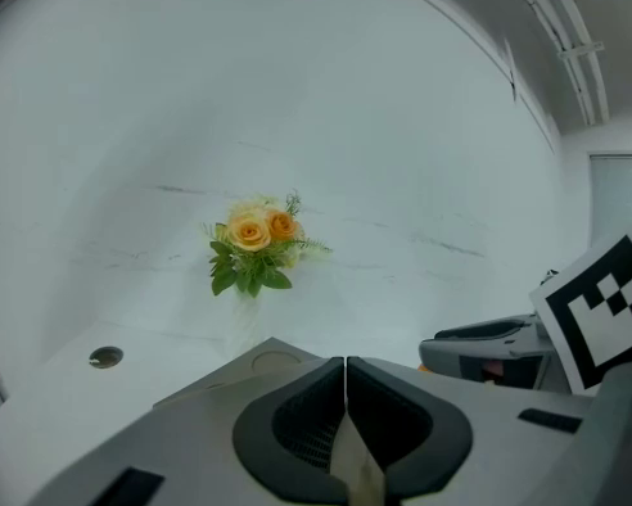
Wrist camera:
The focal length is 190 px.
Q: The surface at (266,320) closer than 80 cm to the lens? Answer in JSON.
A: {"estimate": true}
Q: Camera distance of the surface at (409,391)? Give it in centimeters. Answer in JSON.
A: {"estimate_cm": 6.1}
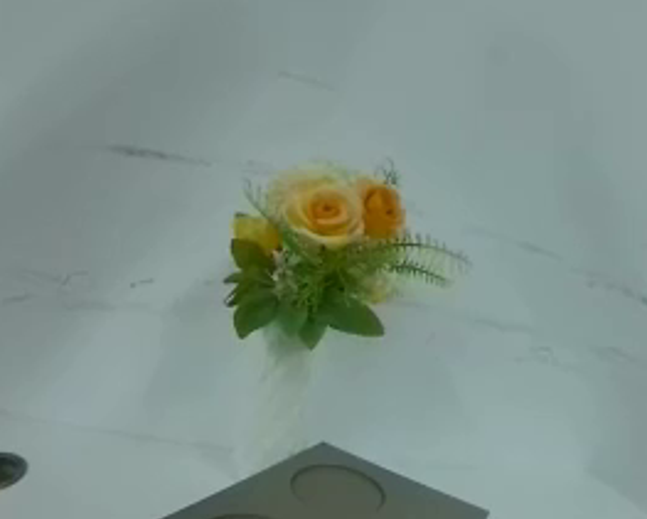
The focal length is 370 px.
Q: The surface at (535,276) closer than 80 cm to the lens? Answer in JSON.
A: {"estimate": true}
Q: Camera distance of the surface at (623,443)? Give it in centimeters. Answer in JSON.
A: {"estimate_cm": 44.7}
